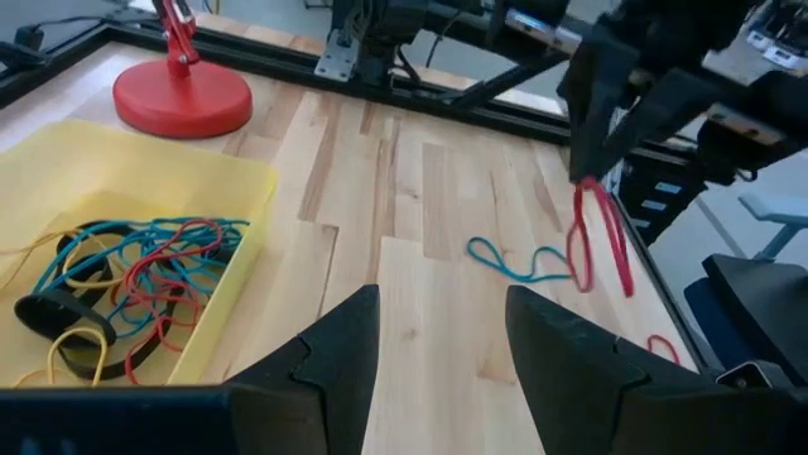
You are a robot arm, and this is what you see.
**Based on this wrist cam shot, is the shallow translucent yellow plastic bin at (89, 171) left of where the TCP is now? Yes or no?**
Yes

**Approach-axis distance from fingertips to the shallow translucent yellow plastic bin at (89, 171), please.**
About 26.1 centimeters

